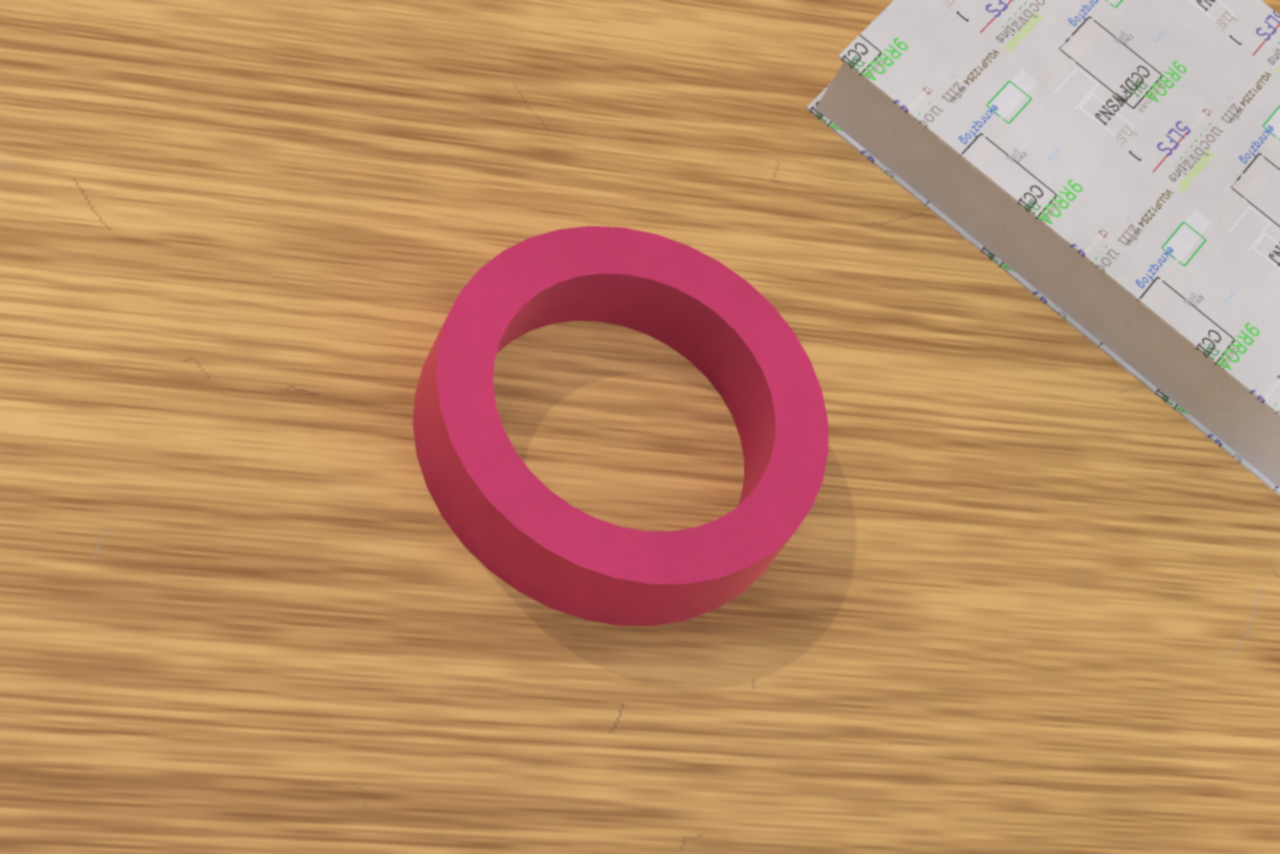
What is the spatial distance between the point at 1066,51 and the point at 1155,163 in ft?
0.140

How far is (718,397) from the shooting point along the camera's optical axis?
31.34 inches

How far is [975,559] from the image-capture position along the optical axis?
79.6cm

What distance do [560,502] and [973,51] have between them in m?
0.208

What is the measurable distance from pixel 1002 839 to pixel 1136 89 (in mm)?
237

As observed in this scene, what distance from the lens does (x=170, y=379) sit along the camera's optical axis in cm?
74.6

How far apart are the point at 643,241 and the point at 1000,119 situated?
124 millimetres

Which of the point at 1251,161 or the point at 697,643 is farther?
the point at 1251,161

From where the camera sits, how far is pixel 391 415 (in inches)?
29.96

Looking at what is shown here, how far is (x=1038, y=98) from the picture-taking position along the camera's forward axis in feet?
2.793

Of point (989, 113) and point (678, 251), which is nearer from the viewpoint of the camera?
point (678, 251)

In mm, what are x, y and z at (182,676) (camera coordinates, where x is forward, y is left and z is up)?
(706, 109, -59)

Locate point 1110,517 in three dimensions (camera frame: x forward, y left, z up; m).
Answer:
(0.818, -0.130, -0.025)

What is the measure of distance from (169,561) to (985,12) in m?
0.299

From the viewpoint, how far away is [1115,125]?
33.68 inches

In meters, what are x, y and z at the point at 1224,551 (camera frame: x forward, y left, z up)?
(0.825, -0.163, -0.035)

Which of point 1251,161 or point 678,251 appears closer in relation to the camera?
point 678,251

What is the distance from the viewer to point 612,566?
73.1 cm

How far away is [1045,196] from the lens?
833mm

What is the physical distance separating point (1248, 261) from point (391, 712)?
290 millimetres

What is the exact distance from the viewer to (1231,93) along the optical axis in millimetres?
877
